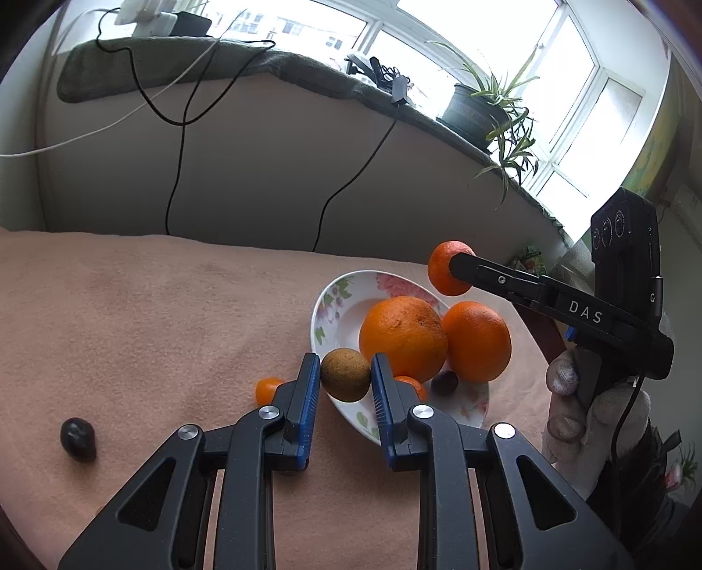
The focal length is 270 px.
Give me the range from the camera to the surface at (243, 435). 6.6 centimeters
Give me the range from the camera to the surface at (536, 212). 61.7 centimeters
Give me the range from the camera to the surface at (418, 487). 15.6 centimeters
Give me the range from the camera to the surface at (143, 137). 22.6 centimeters
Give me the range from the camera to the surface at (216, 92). 22.7 centimeters
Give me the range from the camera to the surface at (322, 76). 25.9 centimeters
